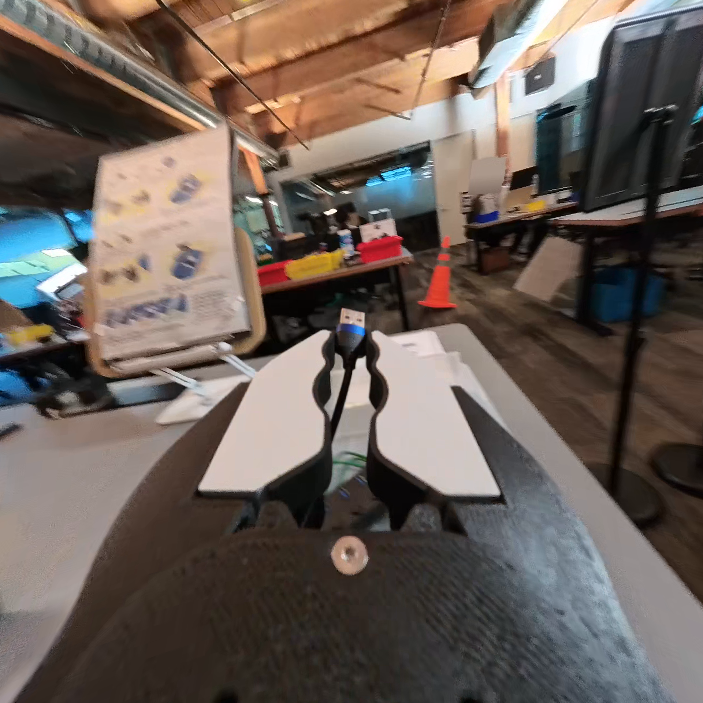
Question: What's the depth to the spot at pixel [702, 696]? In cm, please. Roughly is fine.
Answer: The camera is 16 cm from the spot at pixel [702, 696].

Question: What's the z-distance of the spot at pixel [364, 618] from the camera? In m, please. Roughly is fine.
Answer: Estimated at 0.04 m.

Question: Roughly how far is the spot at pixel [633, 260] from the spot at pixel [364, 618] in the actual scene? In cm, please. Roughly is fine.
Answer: Best guess: 353 cm.

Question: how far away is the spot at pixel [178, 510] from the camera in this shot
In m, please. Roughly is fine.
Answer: I'd estimate 0.06 m.

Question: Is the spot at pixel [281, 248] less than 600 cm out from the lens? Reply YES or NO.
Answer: YES

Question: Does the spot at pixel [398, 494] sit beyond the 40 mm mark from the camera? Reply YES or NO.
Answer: YES

